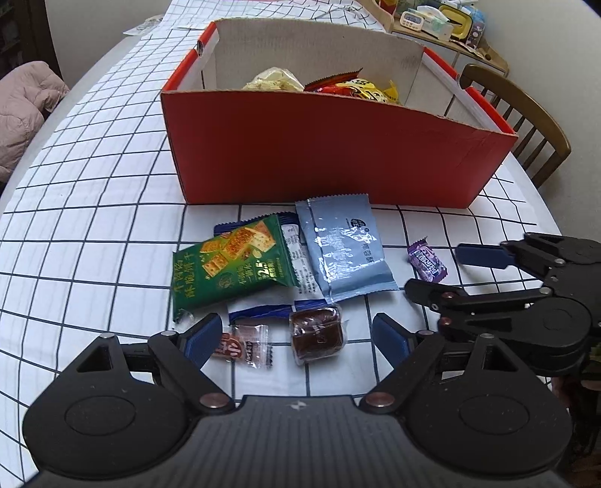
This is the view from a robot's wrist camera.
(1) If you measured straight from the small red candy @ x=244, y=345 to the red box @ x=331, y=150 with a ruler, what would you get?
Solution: ~14.1cm.
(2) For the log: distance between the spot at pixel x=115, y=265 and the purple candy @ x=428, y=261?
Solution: ~25.2cm.
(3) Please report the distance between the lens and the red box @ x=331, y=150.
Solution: ~18.4cm.
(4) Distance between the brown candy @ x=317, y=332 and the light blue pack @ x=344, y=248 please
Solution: ~7.0cm.
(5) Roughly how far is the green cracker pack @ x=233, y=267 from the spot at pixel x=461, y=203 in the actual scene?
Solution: ~23.3cm.
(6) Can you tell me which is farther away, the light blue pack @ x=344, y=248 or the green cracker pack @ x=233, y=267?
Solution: The light blue pack.
